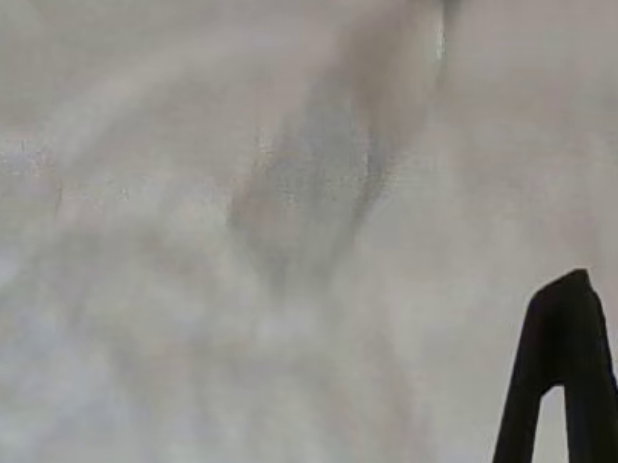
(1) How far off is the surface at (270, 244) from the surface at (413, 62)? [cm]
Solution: 14.8cm
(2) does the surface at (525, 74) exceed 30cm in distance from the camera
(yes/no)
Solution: yes
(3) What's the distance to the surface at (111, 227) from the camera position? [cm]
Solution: 74.4cm
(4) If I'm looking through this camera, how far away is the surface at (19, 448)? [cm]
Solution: 67.3cm
